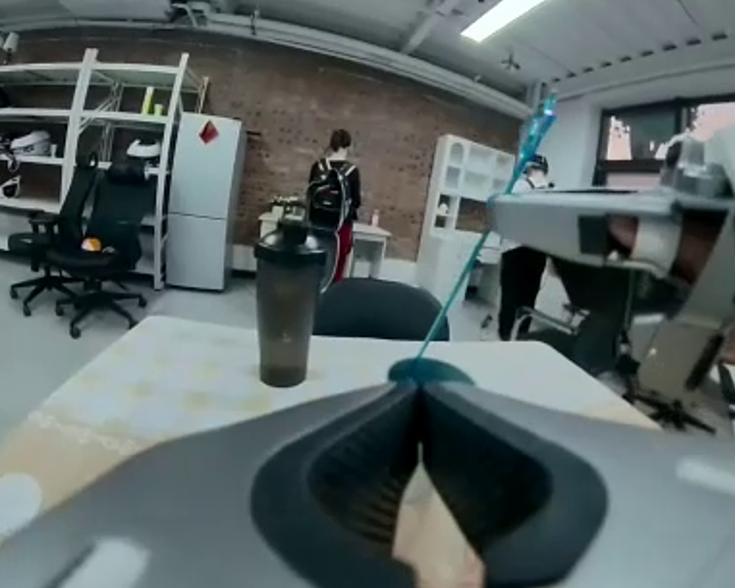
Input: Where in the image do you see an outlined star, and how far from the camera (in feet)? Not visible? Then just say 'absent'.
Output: absent
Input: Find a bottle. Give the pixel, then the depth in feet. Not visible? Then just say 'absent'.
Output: <284, 307>, 1.1 feet
